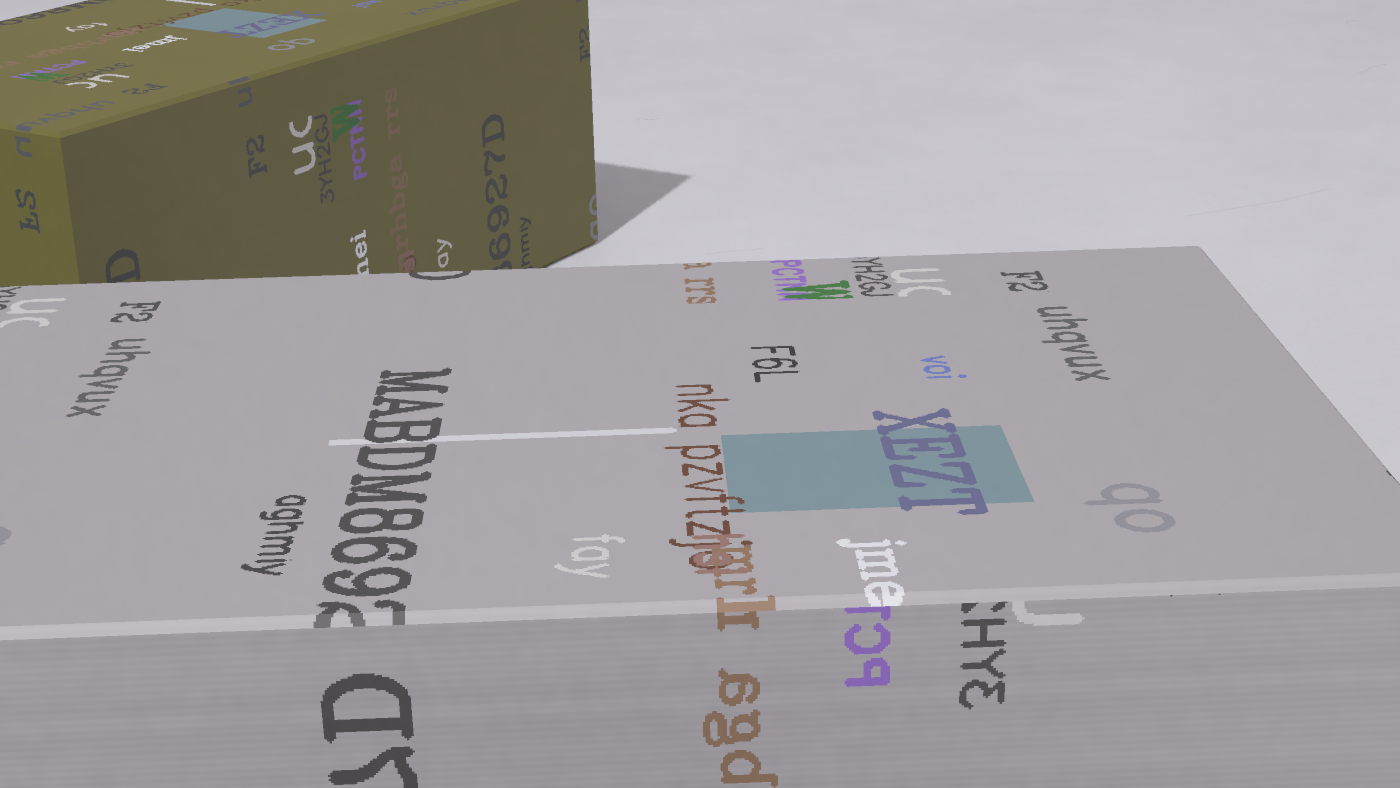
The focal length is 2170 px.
Question: Say how far the point at (1, 639) is from the point at (1068, 251). Measure in cm. No need to be exact. Format: JSON
Answer: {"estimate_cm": 13}

Question: What is the distance between the camera and the point at (450, 263)? Measure in cm. No need to be exact. Format: JSON
Answer: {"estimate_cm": 43}

Question: Depth of the point at (678, 324) from the viewer? Measure in cm. No need to be exact. Format: JSON
Answer: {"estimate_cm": 23}

Question: Depth estimate for the point at (1333, 545), please. Measure in cm. No need to be exact. Format: JSON
Answer: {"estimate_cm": 18}

Question: please estimate depth for the point at (1263, 524)
Measure in cm. No need to be exact. Format: JSON
Answer: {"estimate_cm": 18}

